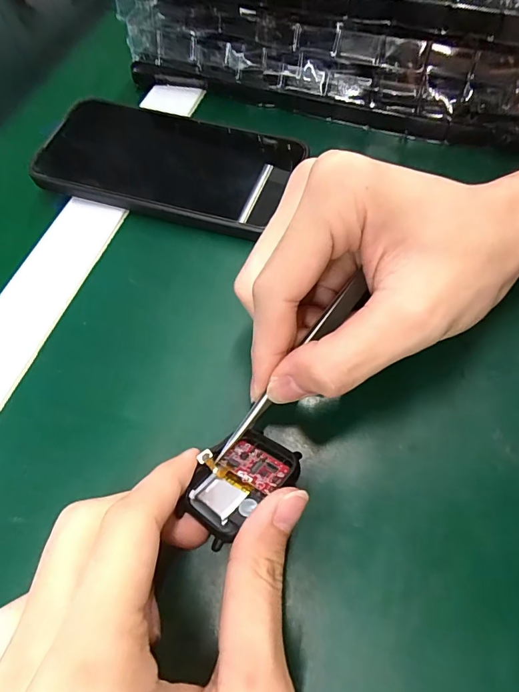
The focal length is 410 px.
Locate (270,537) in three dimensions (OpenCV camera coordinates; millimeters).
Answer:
(4, 65, 141)

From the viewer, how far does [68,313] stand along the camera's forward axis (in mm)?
224

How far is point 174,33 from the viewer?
28.1 cm

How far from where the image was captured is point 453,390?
0.642ft

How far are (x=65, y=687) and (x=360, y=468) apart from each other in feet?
0.425

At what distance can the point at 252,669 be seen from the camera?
0.119 meters

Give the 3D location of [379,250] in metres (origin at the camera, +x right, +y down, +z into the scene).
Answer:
(0.044, -0.035, 0.153)

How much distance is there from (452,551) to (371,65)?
10.22 inches

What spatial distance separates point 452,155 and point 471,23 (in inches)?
2.84

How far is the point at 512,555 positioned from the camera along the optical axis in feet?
0.534

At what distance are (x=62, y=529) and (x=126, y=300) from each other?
0.408 ft

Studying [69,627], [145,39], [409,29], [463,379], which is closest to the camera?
[69,627]

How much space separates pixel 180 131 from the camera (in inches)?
10.62

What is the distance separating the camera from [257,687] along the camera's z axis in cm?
11.6

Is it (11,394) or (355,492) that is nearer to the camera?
(355,492)

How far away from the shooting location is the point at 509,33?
20.4 centimetres

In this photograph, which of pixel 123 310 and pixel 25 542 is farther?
pixel 123 310

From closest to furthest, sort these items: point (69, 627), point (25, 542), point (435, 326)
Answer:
1. point (69, 627)
2. point (435, 326)
3. point (25, 542)

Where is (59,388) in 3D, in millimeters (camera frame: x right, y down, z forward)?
(-99, 21, 205)

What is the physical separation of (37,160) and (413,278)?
23.9 cm

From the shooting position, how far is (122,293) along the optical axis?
0.752ft

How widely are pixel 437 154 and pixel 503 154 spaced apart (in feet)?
0.127

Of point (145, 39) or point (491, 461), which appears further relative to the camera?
point (145, 39)
